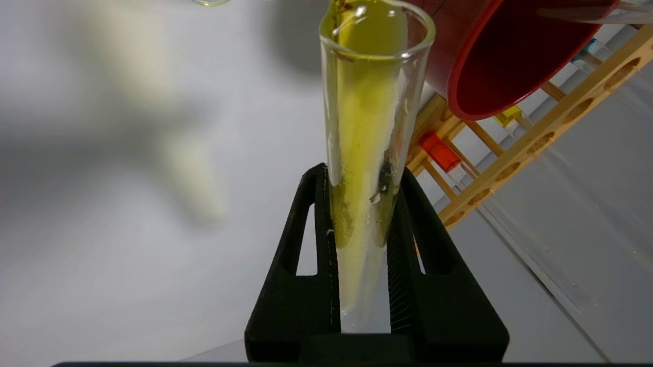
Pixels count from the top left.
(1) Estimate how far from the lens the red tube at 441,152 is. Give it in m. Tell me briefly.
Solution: Close to 0.292 m.
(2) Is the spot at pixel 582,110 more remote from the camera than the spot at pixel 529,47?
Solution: Yes
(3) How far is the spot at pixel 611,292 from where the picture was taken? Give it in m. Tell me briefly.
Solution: Looks like 0.365 m.
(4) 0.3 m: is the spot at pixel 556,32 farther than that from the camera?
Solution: No
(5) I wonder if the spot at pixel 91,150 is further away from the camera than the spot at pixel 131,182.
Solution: No
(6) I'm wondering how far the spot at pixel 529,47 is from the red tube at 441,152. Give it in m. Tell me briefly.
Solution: I get 0.141 m.
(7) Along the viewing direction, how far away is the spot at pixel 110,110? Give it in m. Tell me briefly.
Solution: Its depth is about 0.160 m.
